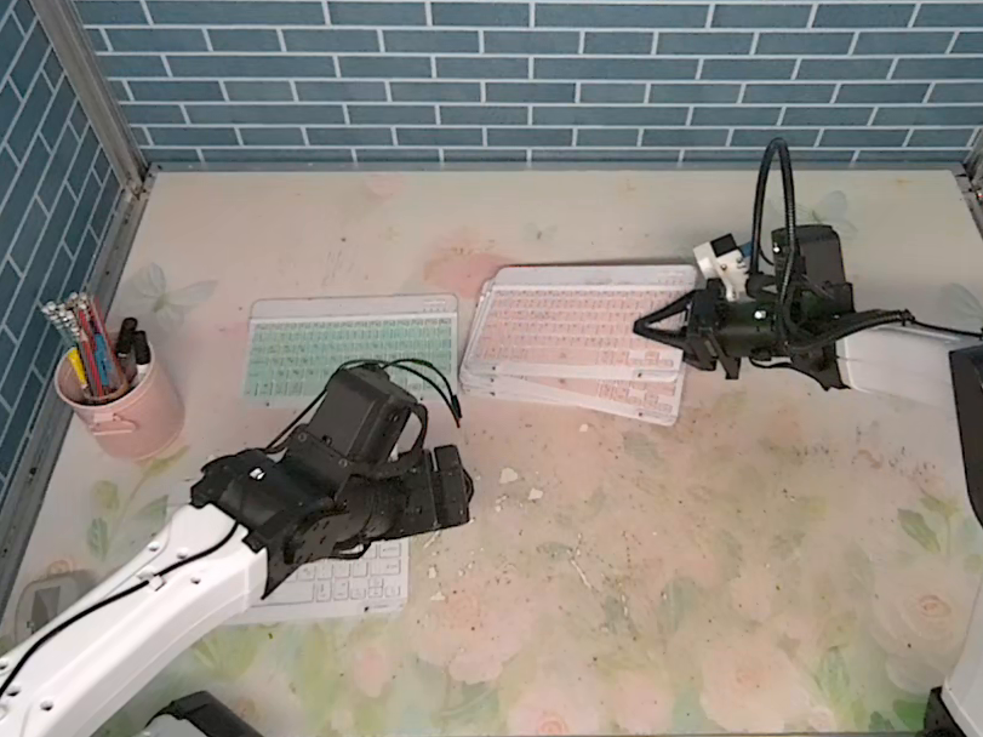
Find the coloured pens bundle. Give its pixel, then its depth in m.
(104, 363), 0.886 m
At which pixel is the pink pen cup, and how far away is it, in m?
(146, 421), 0.907 m
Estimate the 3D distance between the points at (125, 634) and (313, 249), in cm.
70.2
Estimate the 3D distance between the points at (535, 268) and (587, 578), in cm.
36.7
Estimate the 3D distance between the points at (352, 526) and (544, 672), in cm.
29.0
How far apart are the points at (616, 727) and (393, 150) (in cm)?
77.6
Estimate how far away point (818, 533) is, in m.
0.907
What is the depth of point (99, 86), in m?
1.136
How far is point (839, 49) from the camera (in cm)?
112.3
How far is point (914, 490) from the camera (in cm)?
94.3
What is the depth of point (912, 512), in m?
0.927
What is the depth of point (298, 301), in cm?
109.3
